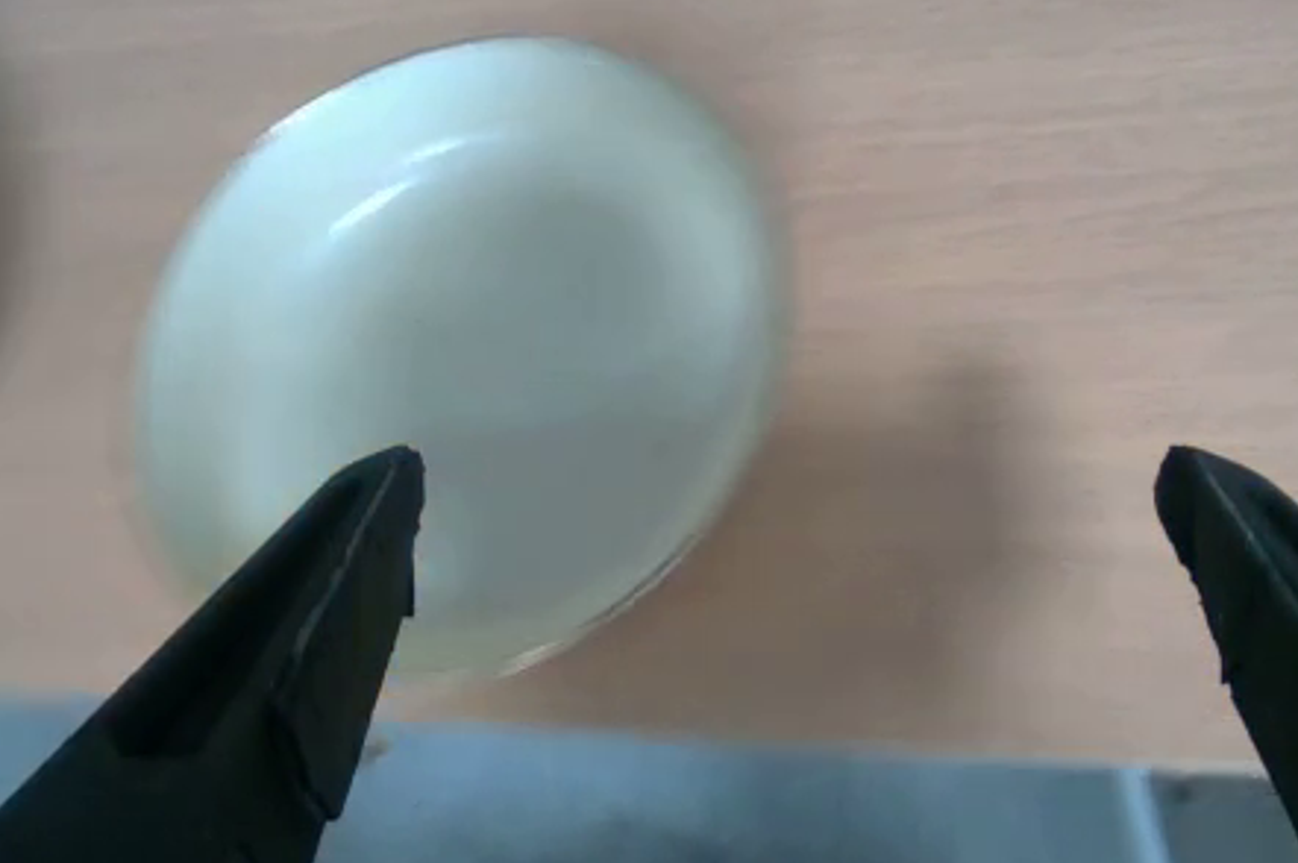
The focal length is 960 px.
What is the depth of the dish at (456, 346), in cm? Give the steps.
True size ≈ 14.8 cm
Edge pixels: (191, 223), (737, 478)
Size in the image = √((737 - 191)² + (478 - 223)²) = 603 px
Depth = focal length × true size / size in the image = 960 × 14.8 / 603 = 23.6 cm
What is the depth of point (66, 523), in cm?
26.0
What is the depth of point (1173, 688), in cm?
18.5
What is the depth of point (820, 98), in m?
0.257
